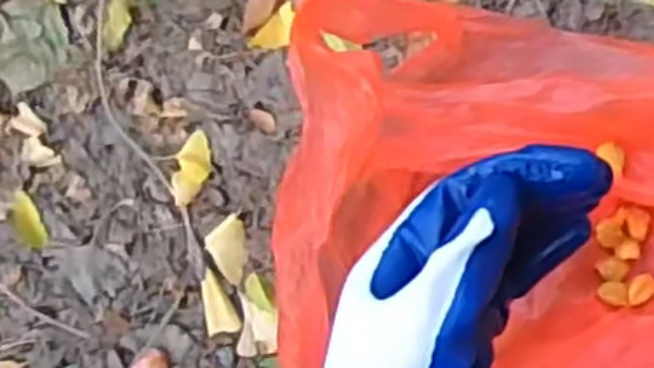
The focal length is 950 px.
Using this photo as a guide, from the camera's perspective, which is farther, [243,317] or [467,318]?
[243,317]

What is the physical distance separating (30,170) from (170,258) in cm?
11.2

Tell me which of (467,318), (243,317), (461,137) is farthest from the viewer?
(243,317)

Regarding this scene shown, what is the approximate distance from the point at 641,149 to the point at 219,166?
257mm

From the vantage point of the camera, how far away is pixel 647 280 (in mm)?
499

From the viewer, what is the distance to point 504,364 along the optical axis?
19.50 inches

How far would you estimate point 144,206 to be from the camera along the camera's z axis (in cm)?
61.5

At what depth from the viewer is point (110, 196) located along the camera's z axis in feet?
2.05

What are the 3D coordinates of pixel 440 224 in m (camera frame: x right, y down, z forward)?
(0.044, 0.016, 0.361)

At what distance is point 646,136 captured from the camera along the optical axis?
48.3 centimetres

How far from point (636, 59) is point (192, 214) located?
28.4cm

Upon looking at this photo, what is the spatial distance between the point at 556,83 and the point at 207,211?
23.4cm

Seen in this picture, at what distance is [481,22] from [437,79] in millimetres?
43

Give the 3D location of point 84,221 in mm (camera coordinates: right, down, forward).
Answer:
(-154, 25, 626)

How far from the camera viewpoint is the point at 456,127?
50.6 centimetres

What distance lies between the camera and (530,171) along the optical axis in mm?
360

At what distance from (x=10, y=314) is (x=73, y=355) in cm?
5.4

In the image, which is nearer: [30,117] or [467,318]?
[467,318]

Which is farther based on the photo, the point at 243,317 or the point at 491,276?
the point at 243,317

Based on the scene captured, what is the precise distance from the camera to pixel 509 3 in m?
0.55

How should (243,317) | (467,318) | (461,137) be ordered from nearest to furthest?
(467,318) < (461,137) < (243,317)

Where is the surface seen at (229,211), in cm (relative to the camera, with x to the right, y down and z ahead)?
(-6.0, 1.8, 59.8)

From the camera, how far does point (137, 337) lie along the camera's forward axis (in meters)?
0.61
